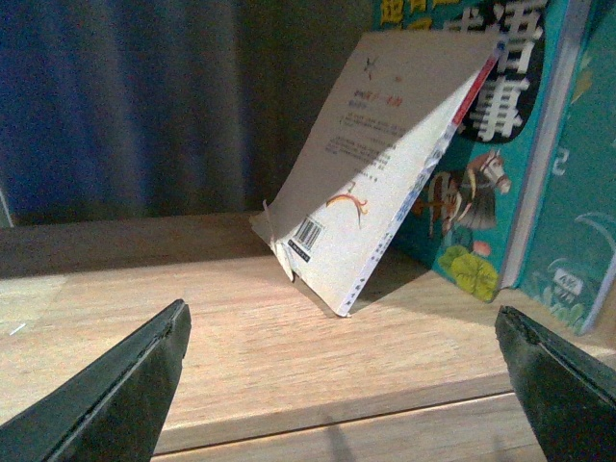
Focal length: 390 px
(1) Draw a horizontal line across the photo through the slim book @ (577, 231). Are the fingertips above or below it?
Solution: below
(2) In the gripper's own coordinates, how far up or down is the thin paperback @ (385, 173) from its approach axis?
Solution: down 2.4 cm
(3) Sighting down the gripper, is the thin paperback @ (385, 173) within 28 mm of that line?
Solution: no
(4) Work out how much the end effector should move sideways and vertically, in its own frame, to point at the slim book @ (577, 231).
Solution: right 15.9 cm / down 4.6 cm
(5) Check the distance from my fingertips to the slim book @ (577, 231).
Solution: approx. 20.9 cm
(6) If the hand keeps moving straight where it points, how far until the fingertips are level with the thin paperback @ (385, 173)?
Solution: approx. 16.8 cm
